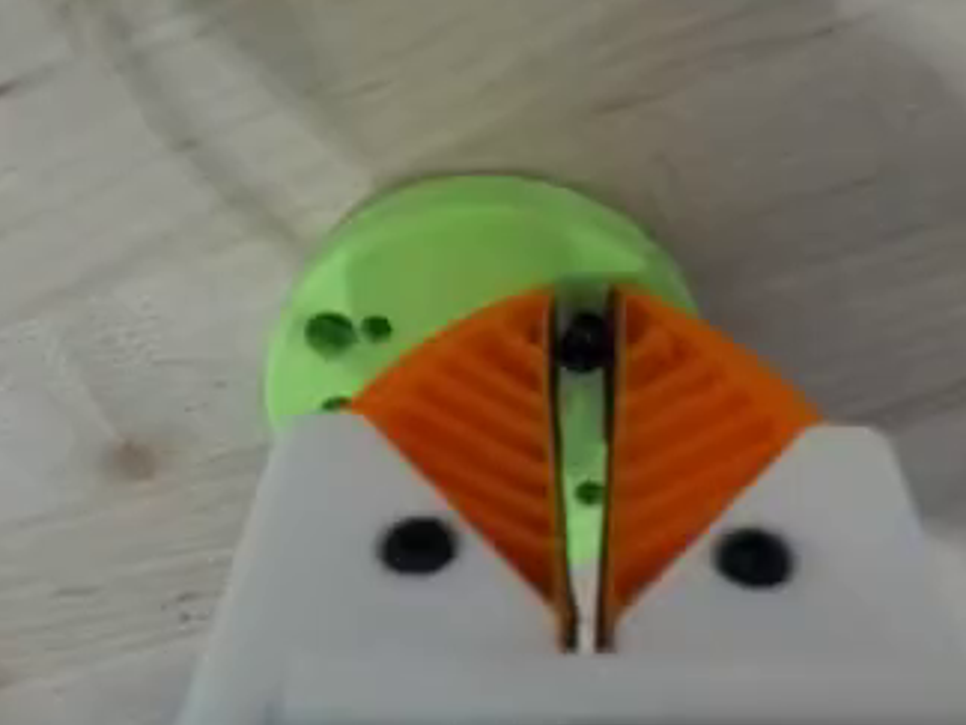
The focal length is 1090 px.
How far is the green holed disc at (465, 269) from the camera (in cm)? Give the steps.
Actual size ~ 7.0 cm
Edges: (279, 323), (629, 223)
Size in the image = sqrt((629 - 279)**2 + (323 - 223)**2) = 364 px
Distance = focal length * actual size / size in the image = 1090 * 7.0 / 364 = 21.0 cm
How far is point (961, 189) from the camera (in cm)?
21.5
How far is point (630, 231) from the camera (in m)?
0.21
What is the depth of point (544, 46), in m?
0.20
